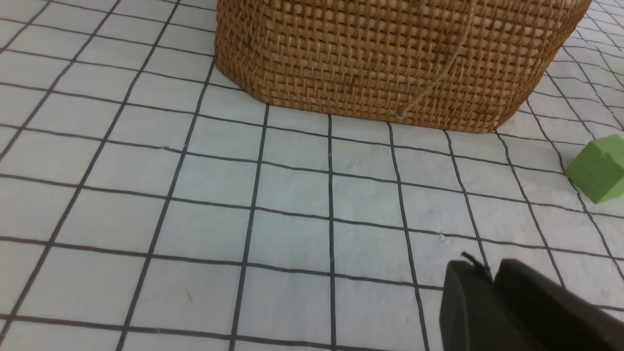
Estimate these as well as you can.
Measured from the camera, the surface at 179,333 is 0.200 m away.
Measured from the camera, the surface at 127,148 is 0.272 m away.
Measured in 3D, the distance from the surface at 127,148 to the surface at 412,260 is 0.185 m.
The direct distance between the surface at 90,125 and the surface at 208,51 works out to 0.126 m.
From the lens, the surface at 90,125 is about 0.280 m away.
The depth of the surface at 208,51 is 0.368 m.
